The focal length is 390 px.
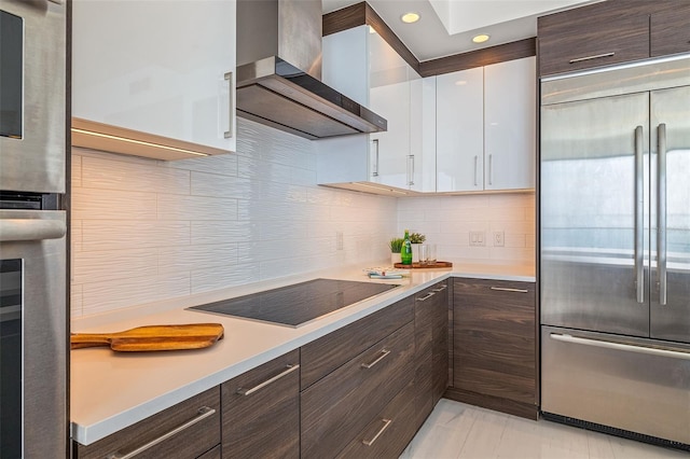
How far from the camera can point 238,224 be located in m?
1.82

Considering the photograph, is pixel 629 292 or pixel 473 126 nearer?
pixel 629 292

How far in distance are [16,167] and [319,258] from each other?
189 centimetres

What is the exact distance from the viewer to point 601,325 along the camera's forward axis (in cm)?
219

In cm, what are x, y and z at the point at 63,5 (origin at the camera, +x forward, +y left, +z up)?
(60, 43, 34)

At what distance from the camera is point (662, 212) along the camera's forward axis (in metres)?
2.01

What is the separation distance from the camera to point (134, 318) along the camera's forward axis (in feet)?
4.44

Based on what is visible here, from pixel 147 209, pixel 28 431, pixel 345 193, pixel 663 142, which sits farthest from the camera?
pixel 345 193

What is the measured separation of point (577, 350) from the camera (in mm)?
2246

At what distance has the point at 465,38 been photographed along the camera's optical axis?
253 cm

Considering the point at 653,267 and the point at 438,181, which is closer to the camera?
the point at 653,267

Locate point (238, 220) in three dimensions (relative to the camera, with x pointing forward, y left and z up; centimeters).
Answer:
(182, 49, 4)

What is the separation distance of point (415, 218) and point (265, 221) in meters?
1.67

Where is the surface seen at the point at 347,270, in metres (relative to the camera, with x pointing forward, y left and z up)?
(2.55, -0.02, -0.27)

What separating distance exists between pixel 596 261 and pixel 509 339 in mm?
677

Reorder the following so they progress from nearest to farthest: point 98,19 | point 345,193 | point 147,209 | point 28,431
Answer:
point 28,431 < point 98,19 < point 147,209 < point 345,193

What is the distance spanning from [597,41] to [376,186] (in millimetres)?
1444

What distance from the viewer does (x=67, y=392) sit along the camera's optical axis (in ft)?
2.02

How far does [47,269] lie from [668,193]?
2.54 m

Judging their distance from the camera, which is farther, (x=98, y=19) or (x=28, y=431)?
(x=98, y=19)

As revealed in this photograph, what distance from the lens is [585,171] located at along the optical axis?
2.21 metres

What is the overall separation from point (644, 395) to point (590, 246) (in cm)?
83

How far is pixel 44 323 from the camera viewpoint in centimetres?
58
